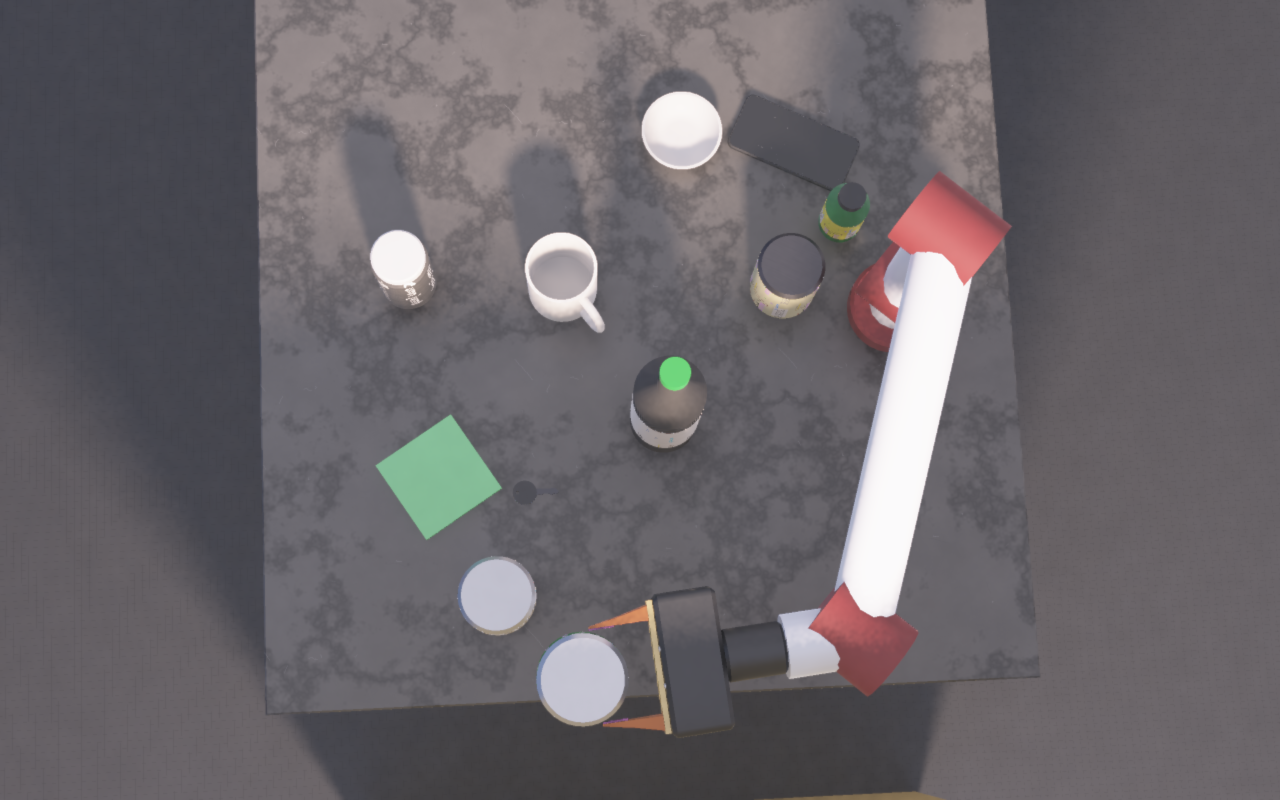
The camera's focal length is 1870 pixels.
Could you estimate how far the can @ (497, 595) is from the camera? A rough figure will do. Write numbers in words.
Two hundred three centimetres
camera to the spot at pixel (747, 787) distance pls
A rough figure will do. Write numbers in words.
Two hundred ninety-six centimetres
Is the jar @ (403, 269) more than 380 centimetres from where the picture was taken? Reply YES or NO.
NO
